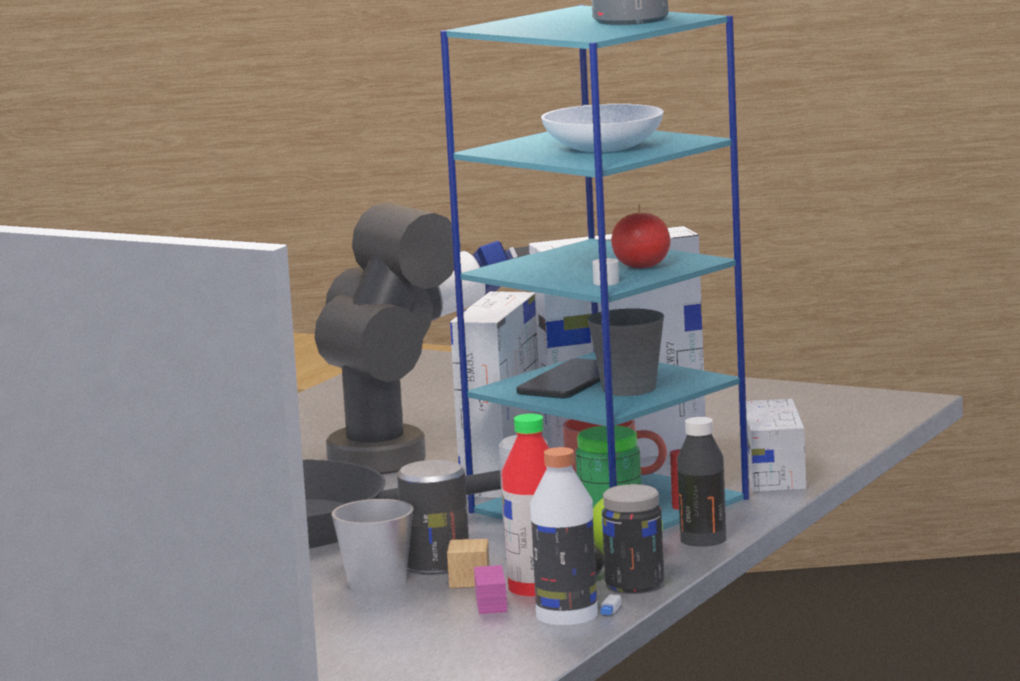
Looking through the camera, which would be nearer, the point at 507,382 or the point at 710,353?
the point at 507,382

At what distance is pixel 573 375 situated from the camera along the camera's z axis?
10.832 ft

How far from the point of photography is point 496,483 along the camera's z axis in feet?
10.581

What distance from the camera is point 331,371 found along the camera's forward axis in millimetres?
4653

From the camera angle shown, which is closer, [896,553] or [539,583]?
[539,583]

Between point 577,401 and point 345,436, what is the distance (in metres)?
0.428

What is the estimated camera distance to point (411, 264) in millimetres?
3471

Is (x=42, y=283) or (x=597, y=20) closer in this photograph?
(x=42, y=283)

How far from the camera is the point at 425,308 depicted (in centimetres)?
353.9

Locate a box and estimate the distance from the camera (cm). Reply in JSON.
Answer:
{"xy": [775, 446], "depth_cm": 332.9}

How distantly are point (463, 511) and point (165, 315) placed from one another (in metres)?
0.822

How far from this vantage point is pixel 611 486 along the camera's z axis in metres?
3.146

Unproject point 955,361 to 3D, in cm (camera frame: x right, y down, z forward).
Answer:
(89.7, 4.3, 577.1)

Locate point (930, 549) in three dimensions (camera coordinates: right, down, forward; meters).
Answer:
(0.860, 0.426, 5.861)

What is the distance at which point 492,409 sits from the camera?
334.6cm

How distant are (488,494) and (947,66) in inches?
99.46

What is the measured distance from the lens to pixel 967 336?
5.761 meters

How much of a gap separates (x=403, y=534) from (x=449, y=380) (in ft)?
2.897

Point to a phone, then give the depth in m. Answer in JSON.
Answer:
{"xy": [562, 379], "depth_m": 3.283}
